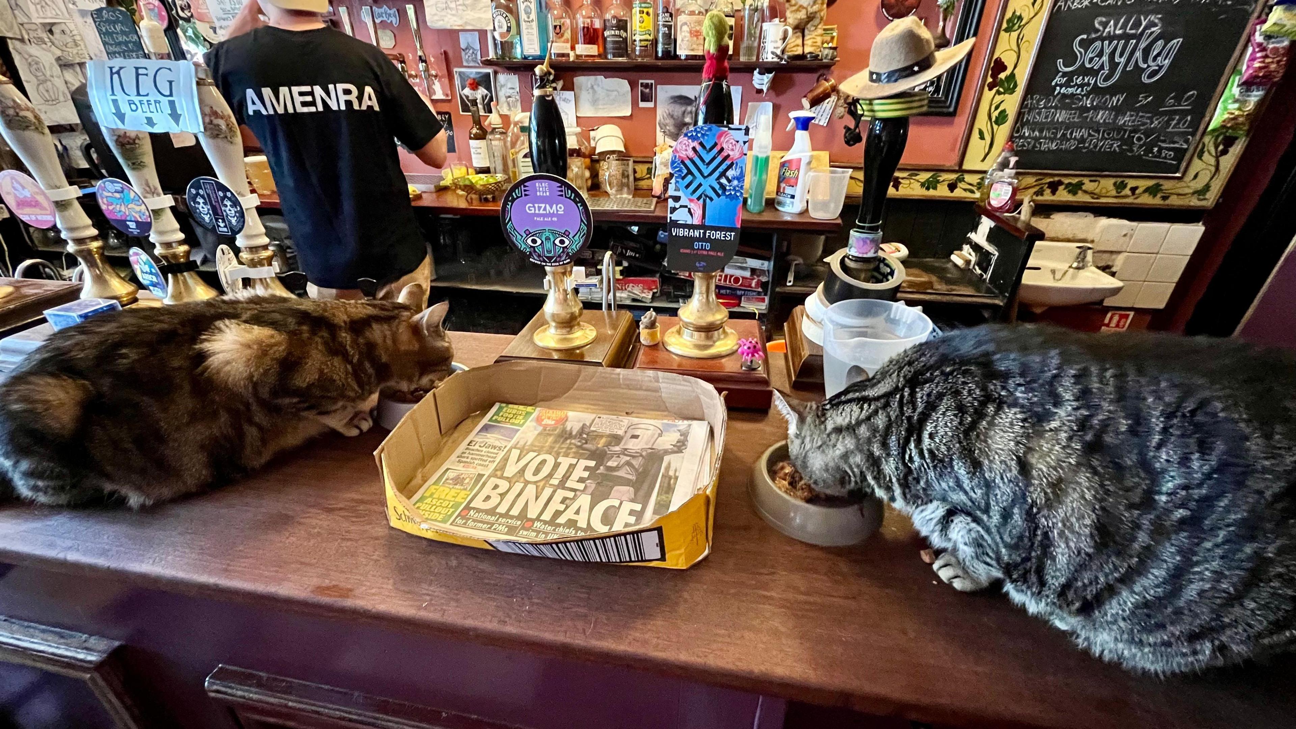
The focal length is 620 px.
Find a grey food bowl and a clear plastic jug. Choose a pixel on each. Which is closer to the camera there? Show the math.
Grey food bowl: pixel (809, 513), depth ≈ 62.1 cm
Clear plastic jug: pixel (866, 338), depth ≈ 84.0 cm
Compare the depths: 62.1 < 84.0
Closer: grey food bowl
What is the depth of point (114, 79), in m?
0.753
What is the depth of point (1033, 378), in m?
0.545
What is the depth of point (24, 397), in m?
0.622
